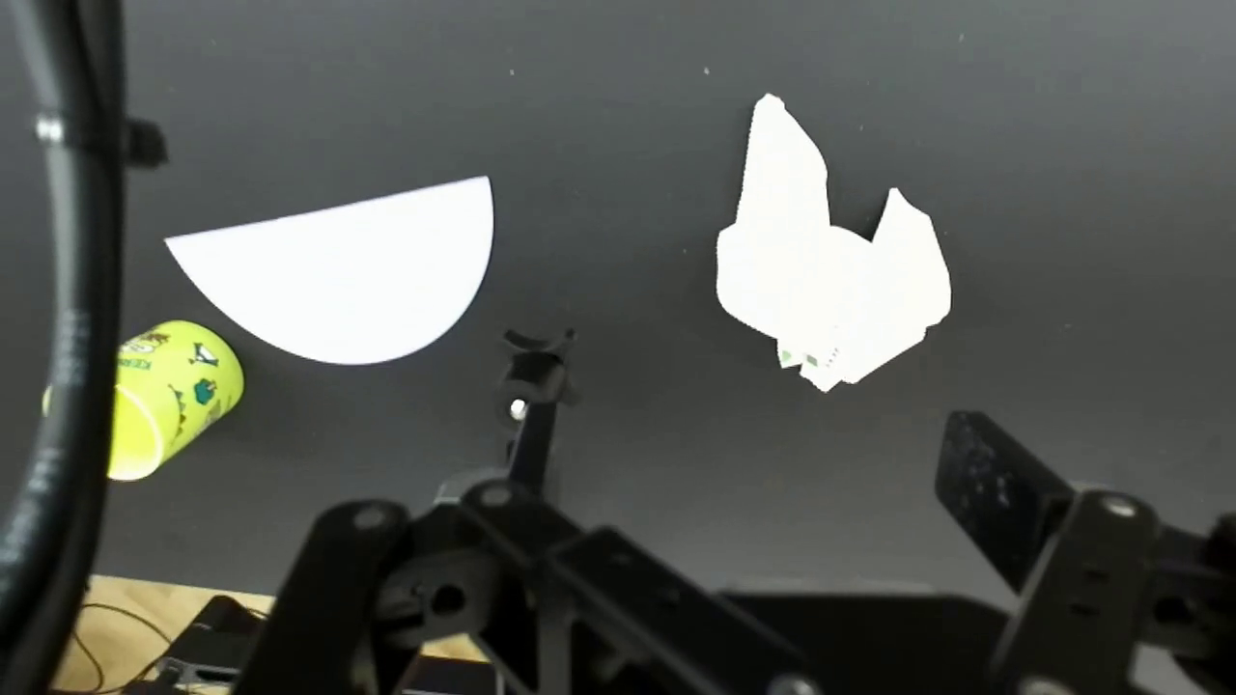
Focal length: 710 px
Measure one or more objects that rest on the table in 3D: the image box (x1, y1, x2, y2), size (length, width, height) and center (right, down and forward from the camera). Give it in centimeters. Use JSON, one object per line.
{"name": "yellow-green cup", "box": [108, 320, 244, 481], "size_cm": [9.0, 5.4, 9.2], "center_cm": [-32.8, 3.5, 53.4]}

